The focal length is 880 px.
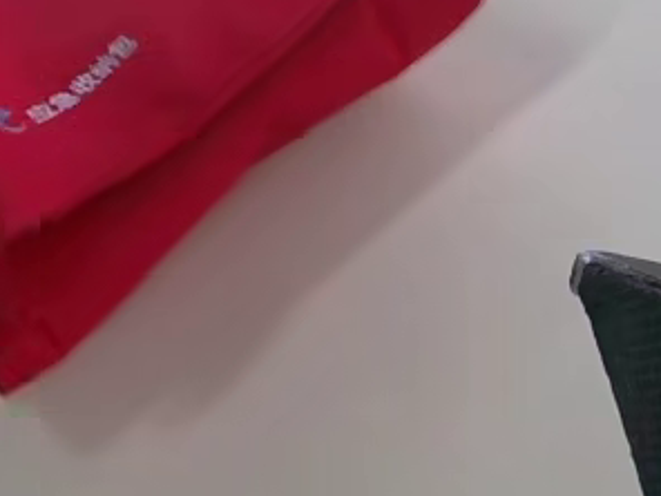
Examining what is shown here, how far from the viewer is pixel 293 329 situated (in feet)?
0.71

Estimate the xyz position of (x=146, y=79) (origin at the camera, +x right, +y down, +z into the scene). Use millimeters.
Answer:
(-44, -40, 202)

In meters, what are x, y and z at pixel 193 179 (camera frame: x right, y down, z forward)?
(-0.034, -0.017, 0.213)

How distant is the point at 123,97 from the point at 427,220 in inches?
3.54

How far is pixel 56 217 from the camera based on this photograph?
0.18 metres

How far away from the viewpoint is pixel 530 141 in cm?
26.3

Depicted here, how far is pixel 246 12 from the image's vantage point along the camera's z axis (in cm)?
21.5

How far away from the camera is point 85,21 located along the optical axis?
21.4cm

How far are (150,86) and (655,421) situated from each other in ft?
0.47

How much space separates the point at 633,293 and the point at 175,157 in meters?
0.14

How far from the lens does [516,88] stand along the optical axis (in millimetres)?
277

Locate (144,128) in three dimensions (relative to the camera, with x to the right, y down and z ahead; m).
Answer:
(-0.043, -0.027, 0.195)

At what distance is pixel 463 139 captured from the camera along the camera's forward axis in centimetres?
26.3

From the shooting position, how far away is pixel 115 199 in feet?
0.66

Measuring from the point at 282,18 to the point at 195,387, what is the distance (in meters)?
0.09

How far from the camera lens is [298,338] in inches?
8.49
